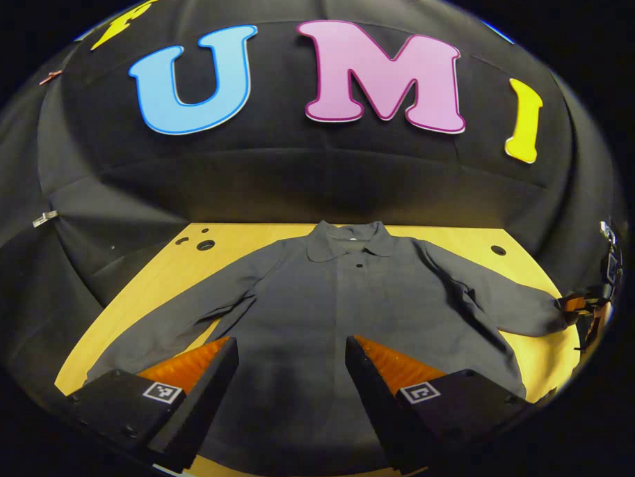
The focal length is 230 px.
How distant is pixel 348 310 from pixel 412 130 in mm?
419

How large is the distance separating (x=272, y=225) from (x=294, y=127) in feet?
1.062

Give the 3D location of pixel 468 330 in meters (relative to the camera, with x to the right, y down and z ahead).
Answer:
(0.261, 0.170, 0.282)

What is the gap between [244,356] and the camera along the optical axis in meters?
0.273

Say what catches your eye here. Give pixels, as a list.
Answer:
- small clip (44, 219)

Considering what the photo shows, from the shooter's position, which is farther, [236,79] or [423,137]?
[423,137]

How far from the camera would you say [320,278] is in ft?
1.421

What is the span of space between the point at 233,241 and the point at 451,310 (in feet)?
1.771

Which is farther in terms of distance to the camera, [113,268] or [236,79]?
[113,268]

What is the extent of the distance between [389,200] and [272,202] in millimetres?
304

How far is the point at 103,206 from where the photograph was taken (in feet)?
1.577

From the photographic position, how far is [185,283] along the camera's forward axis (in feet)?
1.352

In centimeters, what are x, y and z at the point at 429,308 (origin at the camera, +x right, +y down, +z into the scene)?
(20.2, 13.8, 34.3)

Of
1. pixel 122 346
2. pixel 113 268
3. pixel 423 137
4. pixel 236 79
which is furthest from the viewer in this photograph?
pixel 113 268

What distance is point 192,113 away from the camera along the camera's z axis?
36.9 cm

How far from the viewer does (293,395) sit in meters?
0.220

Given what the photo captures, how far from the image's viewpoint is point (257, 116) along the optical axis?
38.9 centimetres

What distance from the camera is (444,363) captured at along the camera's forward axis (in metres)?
0.231
